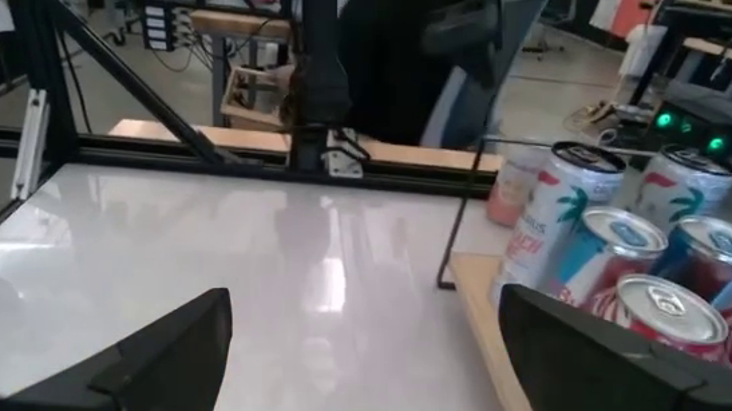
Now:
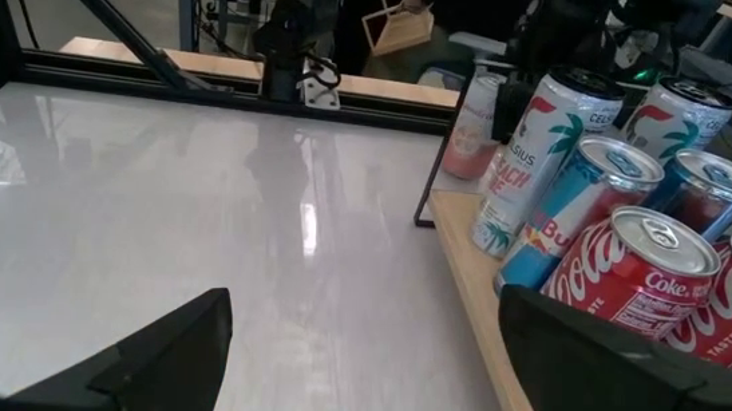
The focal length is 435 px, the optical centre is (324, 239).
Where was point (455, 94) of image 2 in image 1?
[472, 158]
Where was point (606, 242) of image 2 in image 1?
[614, 310]
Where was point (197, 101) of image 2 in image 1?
[230, 174]
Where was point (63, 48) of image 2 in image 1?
[112, 131]
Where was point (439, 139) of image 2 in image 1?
[458, 201]
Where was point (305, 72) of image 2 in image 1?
[329, 145]
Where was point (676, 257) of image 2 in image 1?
[683, 325]
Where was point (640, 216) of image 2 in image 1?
[646, 283]
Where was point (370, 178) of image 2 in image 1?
[392, 242]
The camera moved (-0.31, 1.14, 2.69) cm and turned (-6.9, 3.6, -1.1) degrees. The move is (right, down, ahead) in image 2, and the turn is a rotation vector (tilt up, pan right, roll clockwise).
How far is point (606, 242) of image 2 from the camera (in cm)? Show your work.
Same point in image 1: (614, 310)
Lens distortion: small
With the camera's turn undone = (614, 310) rotated by (6.9, -3.6, 1.1) degrees = (572, 260)
Shift in x = 572 − 606 = -34 px
Pixels from centre = 572 − 324 = 248 px
Depth = (focal length × move right − pixels from centre × move ahead) ÷ shift = (435 × (-0.31) − 248 × 2.69) ÷ (-34) = (-134.85 − 667.12) ÷ (-34) = -801.97 ÷ (-34) = 23.6 cm
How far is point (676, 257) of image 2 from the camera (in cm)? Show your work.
Same point in image 1: (683, 325)
Lens distortion: small
With the camera's turn undone = (683, 325) rotated by (6.9, -3.6, 1.1) degrees = (633, 275)
Shift in x = 633 − 676 = -43 px
Pixels from centre = 633 − 324 = 309 px
Depth = (focal length × move right − pixels from centre × move ahead) ÷ shift = (435 × (-0.31) − 309 × 2.69) ÷ (-43) = (-134.85 − 831.21) ÷ (-43) = -966.06 ÷ (-43) = 22.5 cm
